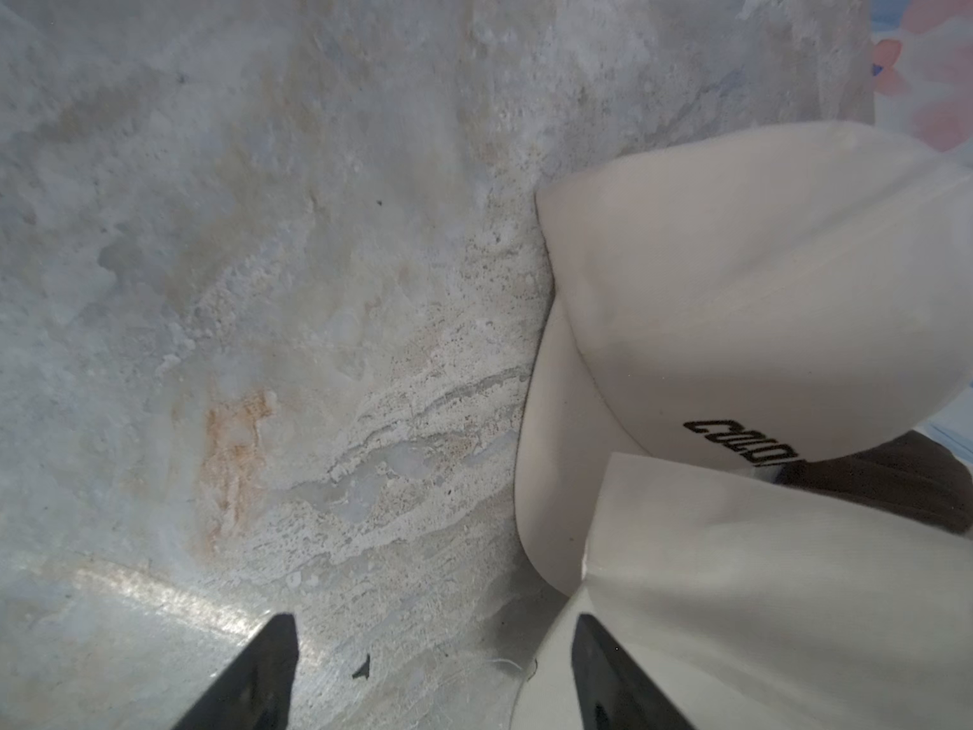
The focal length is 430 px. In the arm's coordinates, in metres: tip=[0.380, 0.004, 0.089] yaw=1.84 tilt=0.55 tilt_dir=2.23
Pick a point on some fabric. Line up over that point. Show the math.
Fabric: pixel (782, 266)
Where the gripper would land: (337, 484)
Gap right in the image ≈ 0.120 m
Gap up in the image ≈ 0.073 m
Image right, in the arm's axes = (cos(yaw), sin(yaw)) = (cos(1.84), sin(1.84)) = (-0.266, 0.964)
Image up, in the arm's axes = (-sin(yaw), cos(yaw)) = (-0.964, -0.266)
Move = gap right × image right + gap up × image up = 0.120 × (-0.266, 0.964) + 0.073 × (-0.964, -0.266) = (-0.102, 0.096) m
New position = tip + move = (0.380, 0.004) + (-0.102, 0.096) = (0.278, 0.100) m
Distance to move = √((-0.102)² + 0.096²) = 0.140 m
Lined up to begin with (within 0.02 m)? 0.140 ≥ 0.02, so no
